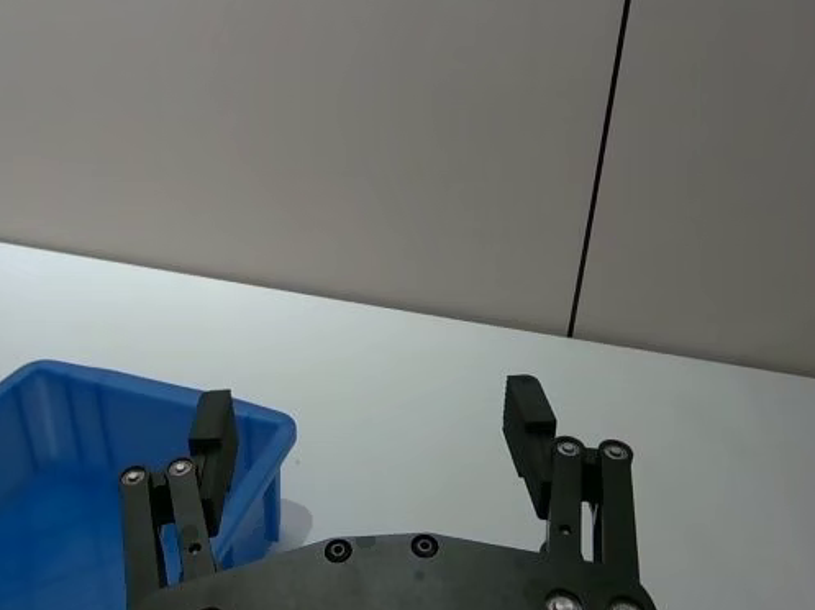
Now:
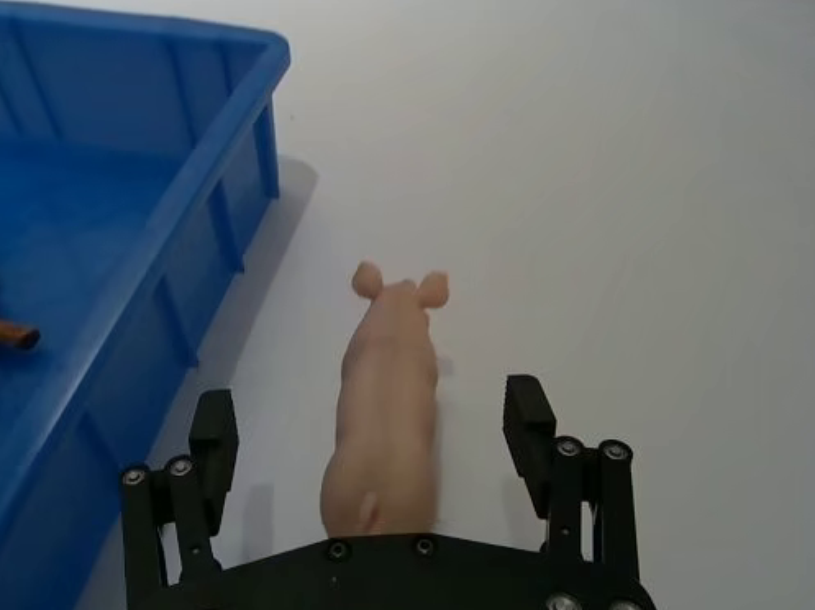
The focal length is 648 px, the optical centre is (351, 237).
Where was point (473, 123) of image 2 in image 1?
[446, 475]
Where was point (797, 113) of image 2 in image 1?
[724, 483]
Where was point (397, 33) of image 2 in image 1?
[393, 382]
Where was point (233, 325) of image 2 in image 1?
out of view
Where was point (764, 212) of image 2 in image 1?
[690, 583]
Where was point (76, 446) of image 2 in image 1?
out of view
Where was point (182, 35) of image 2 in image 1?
hidden
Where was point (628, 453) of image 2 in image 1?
on the gripper
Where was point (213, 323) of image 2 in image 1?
out of view
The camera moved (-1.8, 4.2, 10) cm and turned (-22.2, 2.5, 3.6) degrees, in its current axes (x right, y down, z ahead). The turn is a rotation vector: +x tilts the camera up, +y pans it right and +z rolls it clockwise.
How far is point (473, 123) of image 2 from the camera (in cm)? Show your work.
In image 1: (446, 475)
Lens distortion: small
Without the rotation = (446, 475) rotated by (22.2, -2.5, -3.6) degrees = (418, 209)
Disparity in y = 209 - 123 = 86 px
Pixels from centre = 209 - 237 = -28 px
Depth = (focal length · move down - pixels from centre · move ahead) / disparity = (648 · 4.2 - (-28) · 10) / 86 = (2721.6 - (-280)) / 86 = 3001.6 / 86 = 34.9 cm
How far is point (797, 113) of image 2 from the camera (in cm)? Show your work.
In image 1: (724, 483)
Lens distortion: small
Without the rotation = (724, 483) rotated by (22.2, -2.5, -3.6) degrees = (673, 198)
Disparity in x = 673 - 797 = -124 px
Pixels from centre = 673 - 351 = 322 px
Depth = (focal length · move right - pixels from centre · move ahead) / disparity = (648 · (-1.8) - 322 · 10) / (-124) = (-1166.4 - 3220) / (-124) = -4386.4 / (-124) = 35.4 cm
